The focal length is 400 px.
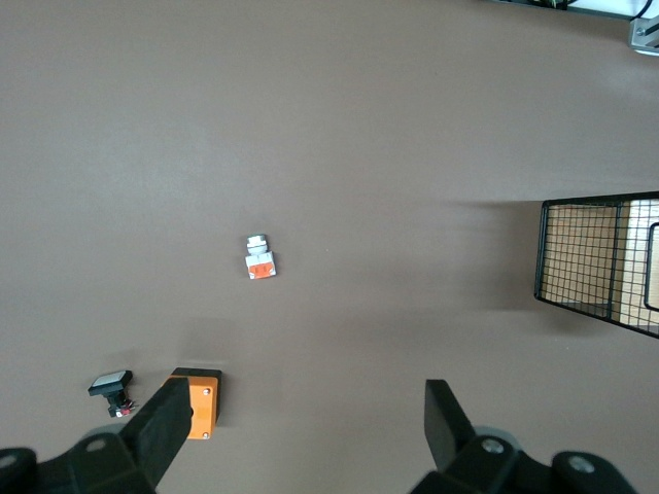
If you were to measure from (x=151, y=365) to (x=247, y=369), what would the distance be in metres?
0.144

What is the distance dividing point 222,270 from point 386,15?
0.450 meters

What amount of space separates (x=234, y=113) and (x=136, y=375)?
1.374ft

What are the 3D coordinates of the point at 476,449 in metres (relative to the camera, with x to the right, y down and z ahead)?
(0.038, 0.052, 0.104)

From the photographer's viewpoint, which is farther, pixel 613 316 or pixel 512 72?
pixel 512 72

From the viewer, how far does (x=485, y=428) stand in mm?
650

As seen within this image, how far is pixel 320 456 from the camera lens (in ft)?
2.074

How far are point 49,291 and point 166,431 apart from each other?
22.79 inches

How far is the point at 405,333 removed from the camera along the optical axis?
0.627m

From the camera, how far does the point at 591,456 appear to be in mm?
98

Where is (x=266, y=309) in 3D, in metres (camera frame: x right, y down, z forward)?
(-0.101, 0.088, 0.608)

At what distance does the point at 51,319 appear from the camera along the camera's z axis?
1.918 feet

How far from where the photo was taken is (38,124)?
56.2 cm

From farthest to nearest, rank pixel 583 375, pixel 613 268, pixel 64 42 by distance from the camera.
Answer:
pixel 583 375 → pixel 64 42 → pixel 613 268

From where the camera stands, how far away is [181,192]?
0.585m

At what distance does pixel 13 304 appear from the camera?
579 millimetres

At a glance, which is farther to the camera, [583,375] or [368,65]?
[583,375]
